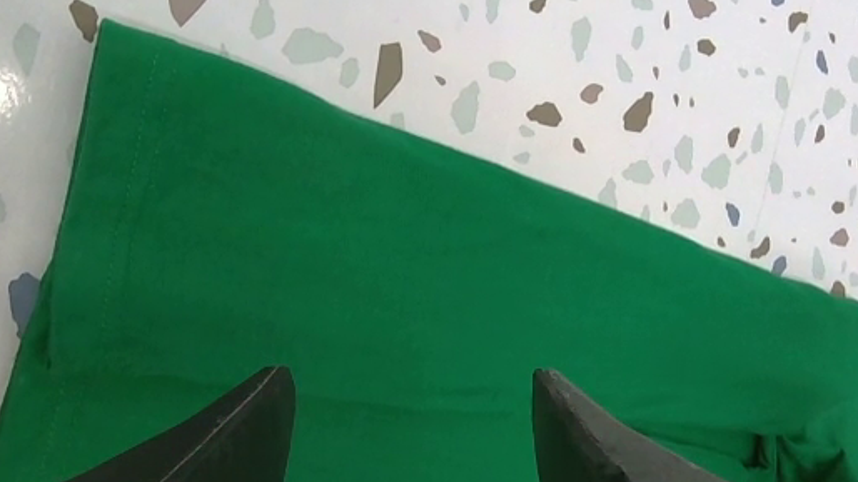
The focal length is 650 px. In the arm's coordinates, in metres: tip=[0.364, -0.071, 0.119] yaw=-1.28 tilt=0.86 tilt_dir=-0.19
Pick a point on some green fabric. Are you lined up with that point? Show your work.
Green fabric: at (252, 225)
Going straight down, the gripper lands at: (285, 312)
Offset right in the image ≈ -0.010 m
Offset up in the image ≈ 0.032 m
Image right, in the arm's axes = (cos(yaw), sin(yaw)) = (cos(-1.28), sin(-1.28)) = (0.287, -0.958)
Image up, in the arm's axes = (-sin(yaw), cos(yaw)) = (0.958, 0.287)
Move = offset right × image right + offset up × image up = -0.010 × (0.287, -0.958) + 0.032 × (0.958, 0.287) = (0.028, 0.019) m
New position = tip + move = (0.364, -0.071) + (0.028, 0.019) = (0.392, -0.052) m
Length of the move = √(0.028² + 0.019²) = 0.034 m
Lined up (within 0.02 m)? 0.034 ≥ 0.02, so no
